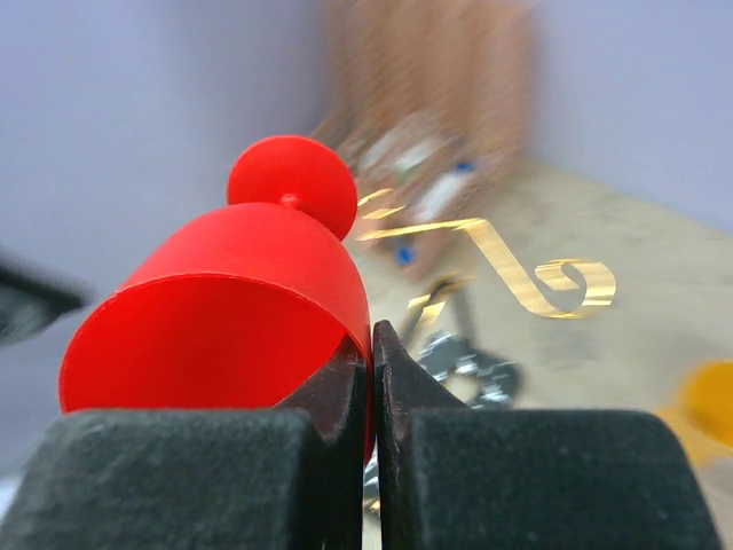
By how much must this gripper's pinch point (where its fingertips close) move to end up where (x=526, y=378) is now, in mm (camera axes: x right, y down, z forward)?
(210, 118, 468)

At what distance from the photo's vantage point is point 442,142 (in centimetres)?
79.4

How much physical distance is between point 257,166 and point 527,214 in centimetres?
61.5

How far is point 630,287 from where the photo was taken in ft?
2.10

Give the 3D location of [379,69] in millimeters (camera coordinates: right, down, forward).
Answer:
(9, -377, 797)

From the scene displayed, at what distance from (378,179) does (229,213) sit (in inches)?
26.90

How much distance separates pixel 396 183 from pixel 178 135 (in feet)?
1.21

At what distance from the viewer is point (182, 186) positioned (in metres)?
0.76

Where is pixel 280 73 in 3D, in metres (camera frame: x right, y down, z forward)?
(-0.169, -0.370, 0.799)

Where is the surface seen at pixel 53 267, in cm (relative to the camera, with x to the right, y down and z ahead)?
(-48.5, -2.1, 67.1)

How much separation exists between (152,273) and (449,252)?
67.1 centimetres

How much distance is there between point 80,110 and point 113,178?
104mm

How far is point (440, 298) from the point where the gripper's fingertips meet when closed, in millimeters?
260

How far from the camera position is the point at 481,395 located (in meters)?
0.61

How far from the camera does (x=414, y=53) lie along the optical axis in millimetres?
721

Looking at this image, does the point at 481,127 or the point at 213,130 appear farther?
the point at 213,130

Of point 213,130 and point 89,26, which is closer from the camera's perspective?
point 89,26

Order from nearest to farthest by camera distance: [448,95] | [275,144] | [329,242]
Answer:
1. [329,242]
2. [275,144]
3. [448,95]

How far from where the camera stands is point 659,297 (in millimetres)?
622

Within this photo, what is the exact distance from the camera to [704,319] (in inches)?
23.32

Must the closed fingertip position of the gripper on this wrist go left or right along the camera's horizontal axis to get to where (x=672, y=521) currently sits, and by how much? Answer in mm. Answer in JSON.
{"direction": "right", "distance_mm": 21}

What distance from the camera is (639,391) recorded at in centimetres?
57.2

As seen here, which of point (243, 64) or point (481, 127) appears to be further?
point (243, 64)

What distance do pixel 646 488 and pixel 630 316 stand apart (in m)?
0.68

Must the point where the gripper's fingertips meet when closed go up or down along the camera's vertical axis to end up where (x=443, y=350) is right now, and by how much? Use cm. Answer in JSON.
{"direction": "down", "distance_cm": 8.4}

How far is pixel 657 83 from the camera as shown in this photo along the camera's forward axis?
55.1cm

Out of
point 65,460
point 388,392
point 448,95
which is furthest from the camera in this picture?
point 448,95
